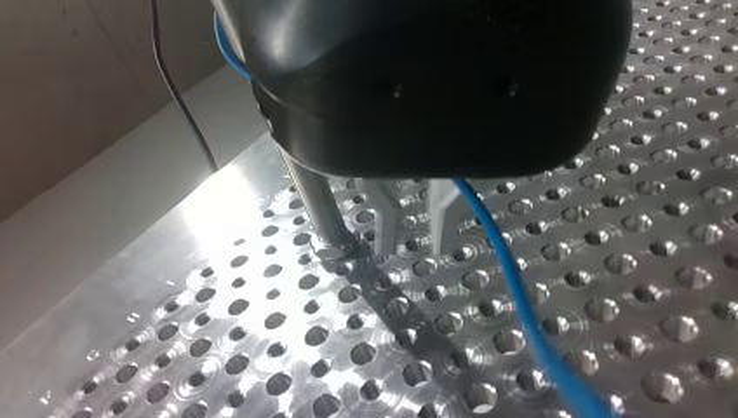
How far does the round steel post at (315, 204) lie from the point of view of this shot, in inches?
7.6 inches or so.
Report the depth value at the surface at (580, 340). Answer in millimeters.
Somewhere near 149 millimeters.
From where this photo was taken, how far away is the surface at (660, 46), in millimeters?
262 millimeters, roughly.
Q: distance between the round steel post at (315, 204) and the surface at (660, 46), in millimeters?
Close to 194 millimeters.
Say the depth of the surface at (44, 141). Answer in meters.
2.168 meters from the camera.
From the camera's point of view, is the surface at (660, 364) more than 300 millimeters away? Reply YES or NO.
NO
